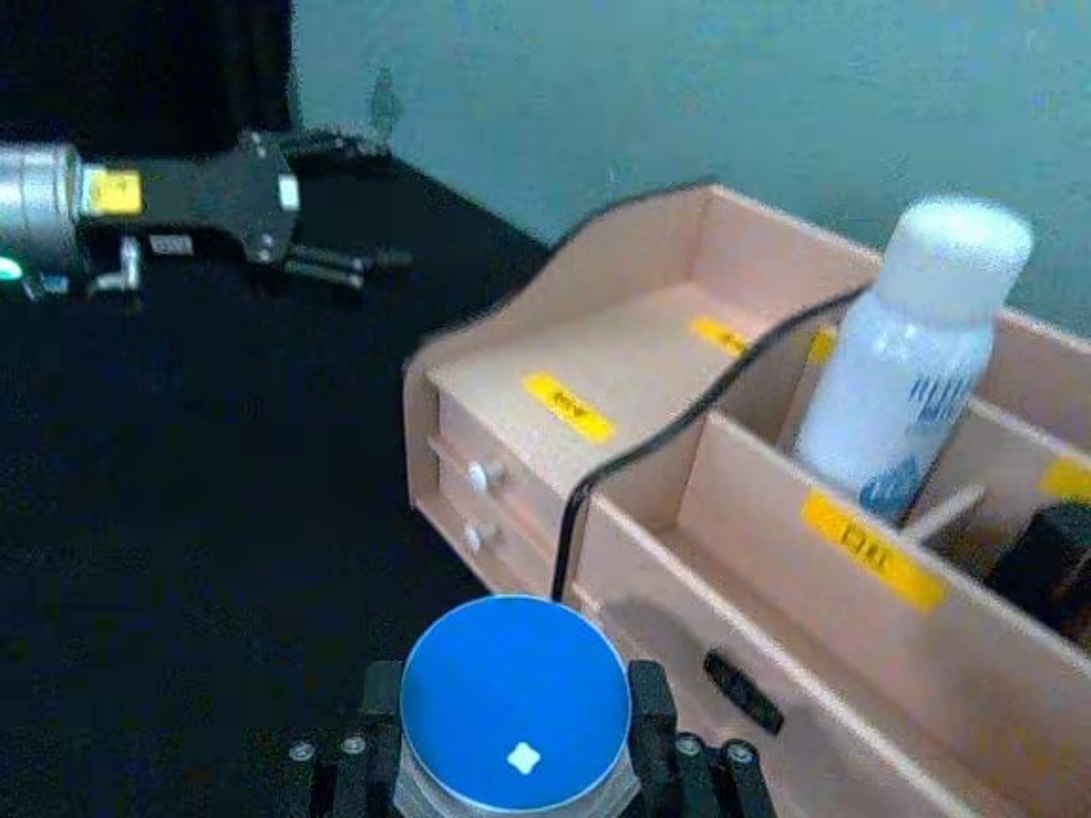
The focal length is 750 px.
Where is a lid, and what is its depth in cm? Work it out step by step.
Pixel: (516, 705)
Endpoints: (516, 597), (516, 811)
Size in pixels = 811 - 597 = 214 px
True size: about 4.3 cm
Depth = focal length * true size / size in pixels = 750 * 4.3 / 214 = 15.1 cm
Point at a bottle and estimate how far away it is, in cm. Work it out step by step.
Pixel: (915, 339)
Endpoints: (836, 485), (991, 203)
Size in pixels = sqrt((991 - 836)^2 + (485 - 203)^2) = 322 px
True size: about 9.8 cm
Depth = focal length * true size / size in pixels = 750 * 9.8 / 322 = 22.8 cm
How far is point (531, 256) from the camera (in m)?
0.63
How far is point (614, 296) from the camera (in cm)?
38.6
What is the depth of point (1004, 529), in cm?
26.3
